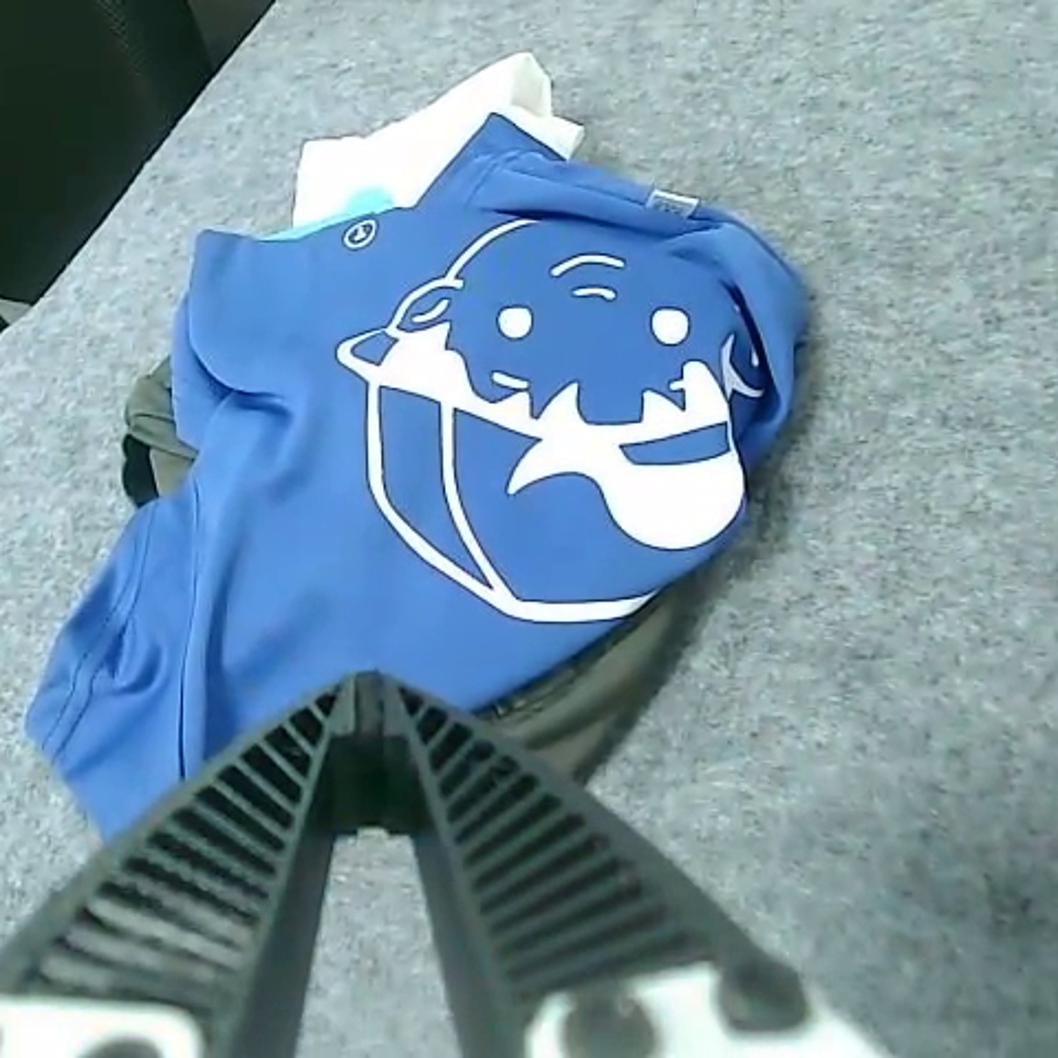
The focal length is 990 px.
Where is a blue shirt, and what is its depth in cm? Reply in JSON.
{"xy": [477, 413], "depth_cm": 26.8}
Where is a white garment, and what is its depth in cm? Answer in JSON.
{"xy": [404, 155], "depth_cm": 37.5}
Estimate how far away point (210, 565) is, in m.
0.275
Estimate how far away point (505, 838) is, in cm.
10.1
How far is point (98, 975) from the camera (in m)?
0.081
